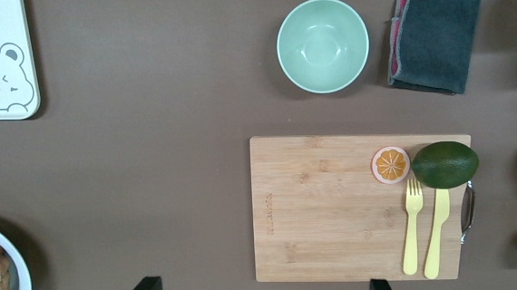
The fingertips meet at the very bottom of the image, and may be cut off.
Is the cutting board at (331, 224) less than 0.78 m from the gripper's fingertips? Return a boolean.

true

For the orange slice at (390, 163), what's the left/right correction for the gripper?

16.1 cm right

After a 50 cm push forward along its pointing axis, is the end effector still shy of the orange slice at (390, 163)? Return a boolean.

false

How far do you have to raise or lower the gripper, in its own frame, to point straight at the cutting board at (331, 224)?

8.5 cm down

